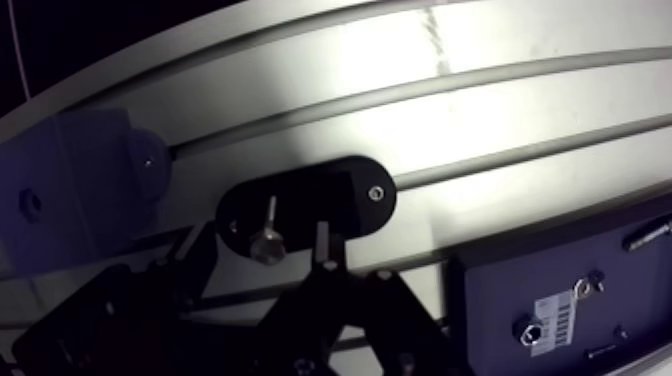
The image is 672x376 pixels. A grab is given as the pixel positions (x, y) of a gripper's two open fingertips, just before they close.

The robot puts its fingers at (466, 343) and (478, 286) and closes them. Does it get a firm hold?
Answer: No

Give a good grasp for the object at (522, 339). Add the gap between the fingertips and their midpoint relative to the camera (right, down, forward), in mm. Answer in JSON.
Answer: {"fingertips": [[504, 347], [547, 309]], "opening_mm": 40, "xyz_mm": [134, 89, 229]}

